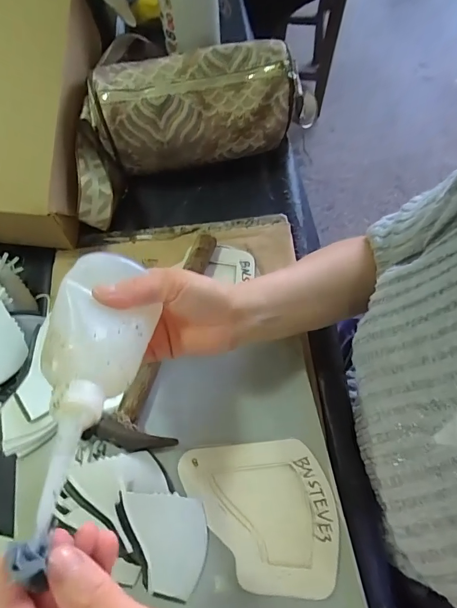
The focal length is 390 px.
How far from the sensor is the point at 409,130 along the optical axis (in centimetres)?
161.1

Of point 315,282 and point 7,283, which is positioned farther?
point 7,283

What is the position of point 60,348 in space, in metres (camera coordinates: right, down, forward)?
(-0.099, 0.026, 0.226)

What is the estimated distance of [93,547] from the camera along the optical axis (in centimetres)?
19.2

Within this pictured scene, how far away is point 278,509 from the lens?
1.122 ft

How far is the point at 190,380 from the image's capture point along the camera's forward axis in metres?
0.38

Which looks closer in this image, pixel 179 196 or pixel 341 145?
pixel 179 196

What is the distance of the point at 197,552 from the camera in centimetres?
32.7

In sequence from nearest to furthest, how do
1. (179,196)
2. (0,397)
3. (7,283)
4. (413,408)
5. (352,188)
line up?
(413,408)
(0,397)
(7,283)
(179,196)
(352,188)

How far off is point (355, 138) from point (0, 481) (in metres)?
1.59

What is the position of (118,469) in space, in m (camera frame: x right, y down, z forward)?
(-0.094, 0.142, 0.334)

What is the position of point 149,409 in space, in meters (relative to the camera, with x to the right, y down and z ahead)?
(-0.076, 0.101, 0.372)

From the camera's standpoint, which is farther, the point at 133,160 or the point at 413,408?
the point at 133,160

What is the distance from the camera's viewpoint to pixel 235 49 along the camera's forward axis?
423mm

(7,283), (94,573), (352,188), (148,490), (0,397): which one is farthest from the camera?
(352,188)

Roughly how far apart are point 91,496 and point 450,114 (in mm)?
1926

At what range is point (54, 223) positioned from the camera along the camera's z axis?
40.6cm

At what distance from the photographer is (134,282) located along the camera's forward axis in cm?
27.0

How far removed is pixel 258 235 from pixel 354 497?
0.30 metres

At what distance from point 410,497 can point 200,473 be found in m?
0.18

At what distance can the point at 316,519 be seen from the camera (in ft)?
1.11

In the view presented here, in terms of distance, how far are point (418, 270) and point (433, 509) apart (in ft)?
0.51

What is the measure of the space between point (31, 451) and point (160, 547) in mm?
150
